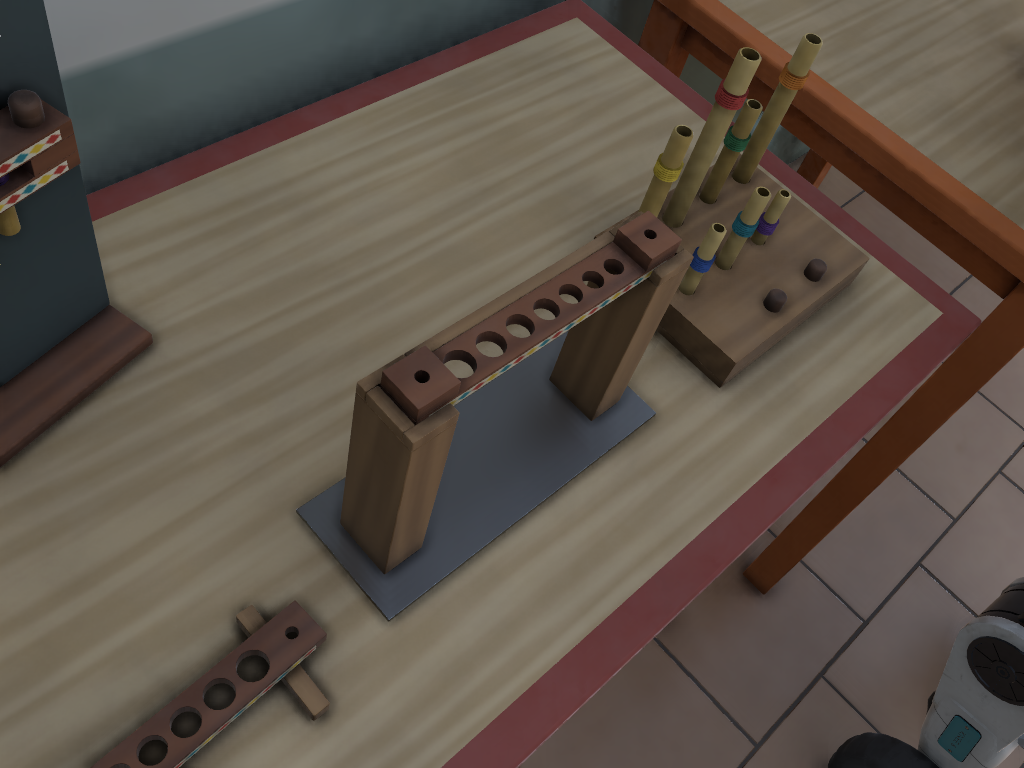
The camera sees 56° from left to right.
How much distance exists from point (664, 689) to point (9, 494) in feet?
3.456

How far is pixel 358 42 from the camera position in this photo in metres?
0.910

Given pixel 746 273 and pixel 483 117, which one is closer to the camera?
pixel 746 273

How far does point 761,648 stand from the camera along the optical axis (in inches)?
59.36

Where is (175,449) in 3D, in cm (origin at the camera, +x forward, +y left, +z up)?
(66.7, 23.1, -4.5)

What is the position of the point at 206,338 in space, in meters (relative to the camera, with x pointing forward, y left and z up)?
(0.723, 0.228, 0.034)

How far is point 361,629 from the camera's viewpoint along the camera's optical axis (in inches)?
24.48

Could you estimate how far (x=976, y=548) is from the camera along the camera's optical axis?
1697 millimetres

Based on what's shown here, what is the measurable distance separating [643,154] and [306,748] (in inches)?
24.55

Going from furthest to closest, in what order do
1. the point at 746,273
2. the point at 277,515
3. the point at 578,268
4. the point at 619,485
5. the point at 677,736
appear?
1. the point at 677,736
2. the point at 746,273
3. the point at 619,485
4. the point at 277,515
5. the point at 578,268

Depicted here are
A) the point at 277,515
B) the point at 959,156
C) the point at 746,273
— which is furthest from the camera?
the point at 959,156

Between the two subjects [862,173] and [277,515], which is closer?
[277,515]

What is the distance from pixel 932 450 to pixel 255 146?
1.428 metres

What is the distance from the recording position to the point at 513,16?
1054 millimetres

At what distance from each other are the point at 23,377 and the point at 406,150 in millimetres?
383

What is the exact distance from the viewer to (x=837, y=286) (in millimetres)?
849

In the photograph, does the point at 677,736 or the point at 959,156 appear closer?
the point at 959,156

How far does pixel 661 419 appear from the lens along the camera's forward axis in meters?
0.764

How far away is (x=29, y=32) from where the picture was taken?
509 millimetres

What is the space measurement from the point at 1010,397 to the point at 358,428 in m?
1.743

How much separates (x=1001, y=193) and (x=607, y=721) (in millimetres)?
870

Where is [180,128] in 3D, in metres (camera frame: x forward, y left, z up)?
(0.829, 0.283, 0.218)

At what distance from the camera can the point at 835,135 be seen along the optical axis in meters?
1.027
